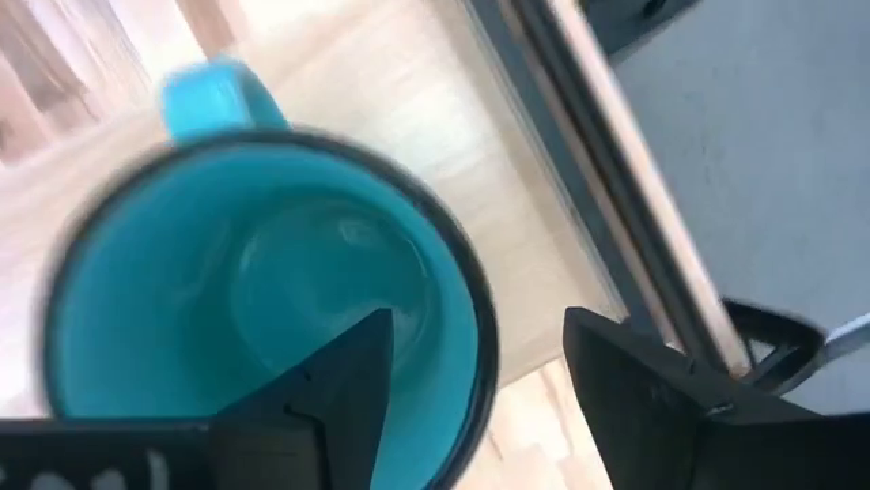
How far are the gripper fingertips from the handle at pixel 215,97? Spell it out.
Nine centimetres.
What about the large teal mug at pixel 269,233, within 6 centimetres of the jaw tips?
Nope.
